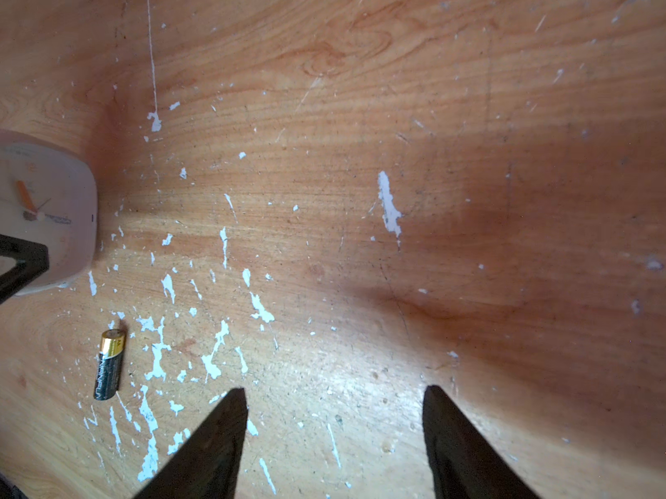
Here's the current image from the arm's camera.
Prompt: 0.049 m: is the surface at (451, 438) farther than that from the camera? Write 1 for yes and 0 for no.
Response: 1

